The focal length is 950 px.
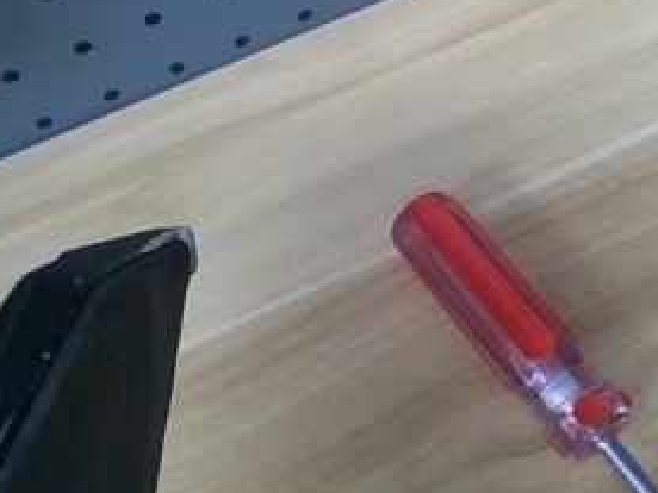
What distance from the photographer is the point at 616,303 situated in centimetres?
25.7

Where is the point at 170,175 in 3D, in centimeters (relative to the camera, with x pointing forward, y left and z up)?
(31.5, 5.1, 2.4)

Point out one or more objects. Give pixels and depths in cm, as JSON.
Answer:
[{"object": "screwdriver", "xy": [504, 341], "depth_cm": 24.0}]

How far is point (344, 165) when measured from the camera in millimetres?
301

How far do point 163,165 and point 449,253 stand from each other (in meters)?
0.112

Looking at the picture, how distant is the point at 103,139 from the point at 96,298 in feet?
0.850

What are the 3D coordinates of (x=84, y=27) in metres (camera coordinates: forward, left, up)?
(0.303, 0.077, 0.070)

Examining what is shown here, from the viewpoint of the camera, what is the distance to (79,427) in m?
0.075

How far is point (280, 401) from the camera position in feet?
0.872

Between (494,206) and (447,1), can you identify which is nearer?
(494,206)

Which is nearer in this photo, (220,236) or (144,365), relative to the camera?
(144,365)

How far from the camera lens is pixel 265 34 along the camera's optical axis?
331 mm

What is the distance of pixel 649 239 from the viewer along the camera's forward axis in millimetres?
264

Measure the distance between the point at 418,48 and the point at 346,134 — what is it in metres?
0.042

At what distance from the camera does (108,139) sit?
12.96 inches

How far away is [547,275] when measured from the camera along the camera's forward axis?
266mm

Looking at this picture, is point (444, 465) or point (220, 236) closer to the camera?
point (444, 465)

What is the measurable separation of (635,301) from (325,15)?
0.498 ft
